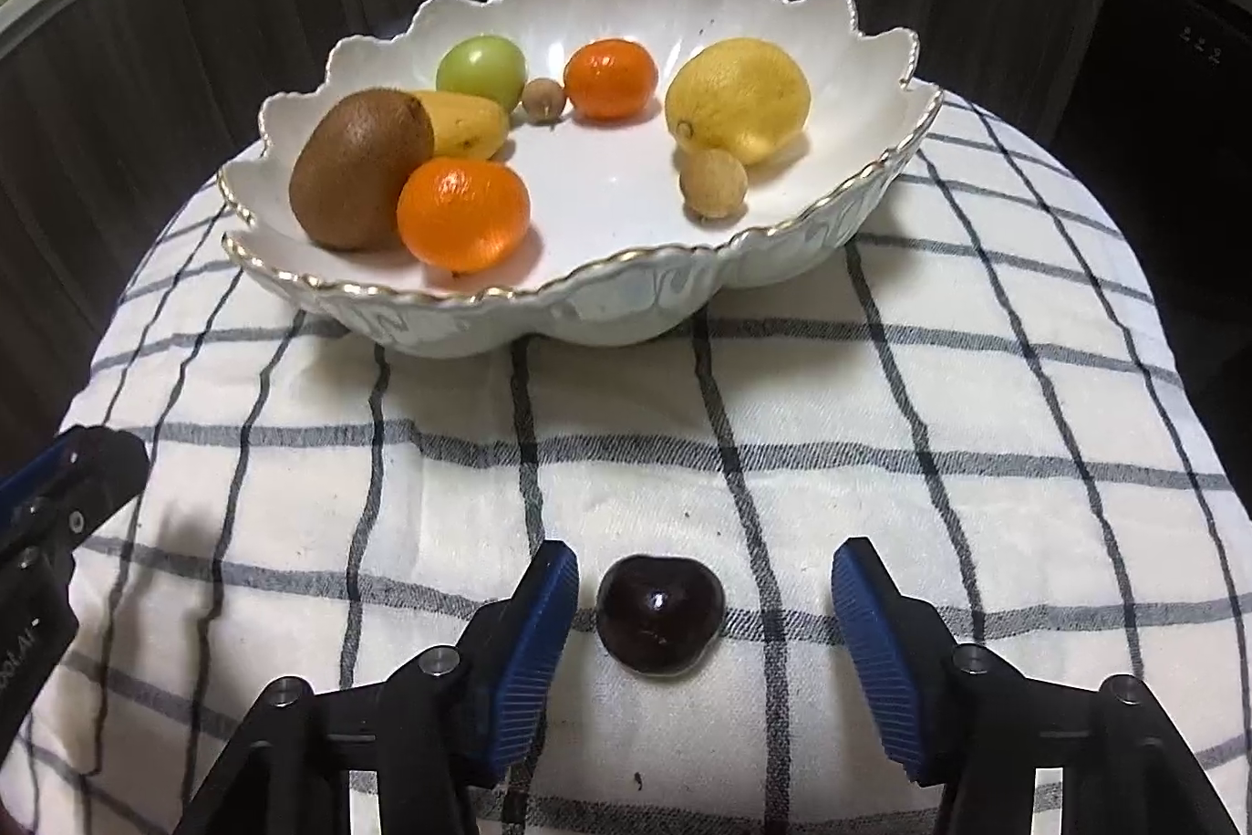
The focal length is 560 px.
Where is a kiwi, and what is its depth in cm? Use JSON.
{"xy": [363, 151], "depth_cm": 15.2}
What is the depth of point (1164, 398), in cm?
17.7
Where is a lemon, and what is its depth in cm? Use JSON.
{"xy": [742, 98], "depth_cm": 18.9}
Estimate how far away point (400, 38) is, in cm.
22.9
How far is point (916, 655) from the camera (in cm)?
7.8
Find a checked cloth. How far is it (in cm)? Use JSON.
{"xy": [966, 394], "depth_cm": 17.5}
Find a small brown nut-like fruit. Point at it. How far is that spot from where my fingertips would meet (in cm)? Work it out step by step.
Where the fingertips would meet: at (708, 557), depth ≈ 12.9 cm
Small brown nut-like fruit: at (712, 176), depth ≈ 19.2 cm
Forward = object depth - fingertip depth = 19.2 - 12.9 = 6.3 cm
Right of the fingertips ≈ 0.2 cm
Down from the fingertips ≈ -11.8 cm
Total distance = √(forward² + right² + down²) = √(6.3² + 0.2² + (-11.8)²) = 13.4 cm
